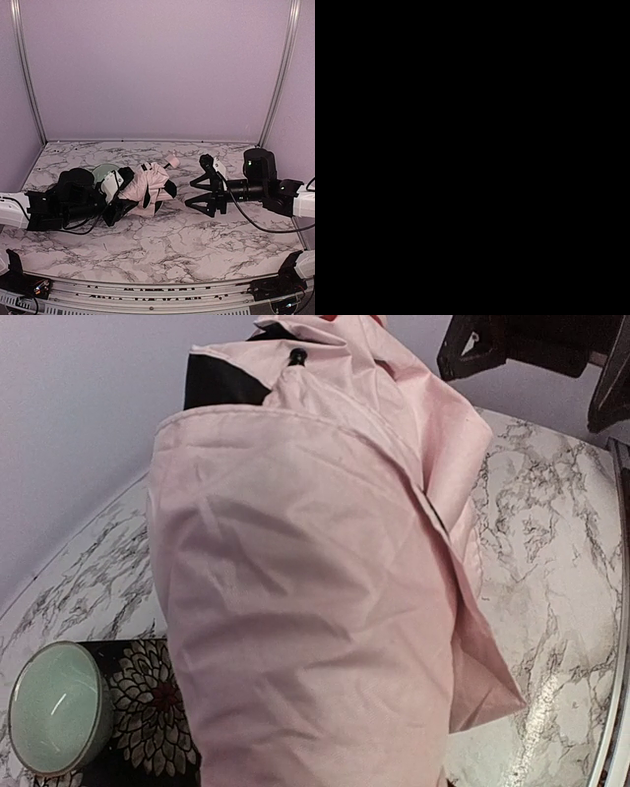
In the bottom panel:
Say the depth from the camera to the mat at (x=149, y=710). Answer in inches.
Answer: 10
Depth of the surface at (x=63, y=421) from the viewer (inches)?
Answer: 15
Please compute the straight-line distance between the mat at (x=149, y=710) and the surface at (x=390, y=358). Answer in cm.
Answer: 31
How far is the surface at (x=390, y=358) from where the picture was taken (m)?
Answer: 0.08
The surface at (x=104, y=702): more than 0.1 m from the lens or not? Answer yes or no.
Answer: yes
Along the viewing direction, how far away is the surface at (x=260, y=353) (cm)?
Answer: 7
